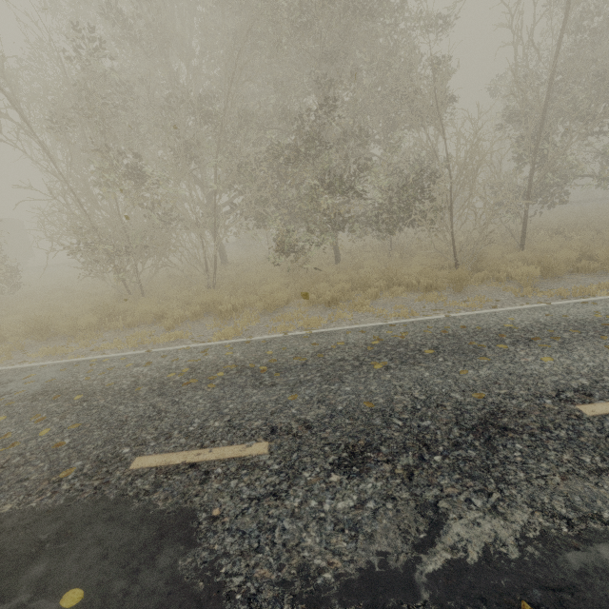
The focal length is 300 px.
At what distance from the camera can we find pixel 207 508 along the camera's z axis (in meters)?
2.73

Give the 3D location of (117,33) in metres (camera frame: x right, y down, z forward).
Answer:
(-8.74, -12.65, 14.23)

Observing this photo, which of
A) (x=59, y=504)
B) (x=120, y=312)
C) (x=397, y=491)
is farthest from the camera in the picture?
(x=120, y=312)

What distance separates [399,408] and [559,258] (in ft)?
32.2

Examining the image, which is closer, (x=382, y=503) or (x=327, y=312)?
(x=382, y=503)

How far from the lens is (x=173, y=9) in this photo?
1373cm

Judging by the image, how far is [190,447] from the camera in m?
3.50

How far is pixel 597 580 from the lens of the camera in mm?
1936

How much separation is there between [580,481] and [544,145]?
1539cm

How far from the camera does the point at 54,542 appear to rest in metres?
2.58

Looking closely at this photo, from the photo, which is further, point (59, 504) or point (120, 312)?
point (120, 312)

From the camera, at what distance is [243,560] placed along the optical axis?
2279mm

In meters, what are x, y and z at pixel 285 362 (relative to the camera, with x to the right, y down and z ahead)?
(-0.33, 1.02, 5.39)

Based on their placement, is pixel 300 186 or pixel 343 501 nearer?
pixel 343 501

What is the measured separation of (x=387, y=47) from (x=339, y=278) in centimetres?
965

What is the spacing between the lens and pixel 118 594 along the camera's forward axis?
85.2 inches

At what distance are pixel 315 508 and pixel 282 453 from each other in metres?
0.74

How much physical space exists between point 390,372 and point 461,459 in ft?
5.72

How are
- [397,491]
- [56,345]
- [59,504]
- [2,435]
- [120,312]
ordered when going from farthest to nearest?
[120,312]
[56,345]
[2,435]
[59,504]
[397,491]

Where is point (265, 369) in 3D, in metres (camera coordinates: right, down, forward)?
(-0.65, 1.10, 5.14)

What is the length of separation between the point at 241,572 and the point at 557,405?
12.0 ft

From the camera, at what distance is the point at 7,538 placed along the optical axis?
2674 mm

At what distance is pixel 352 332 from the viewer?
6477mm
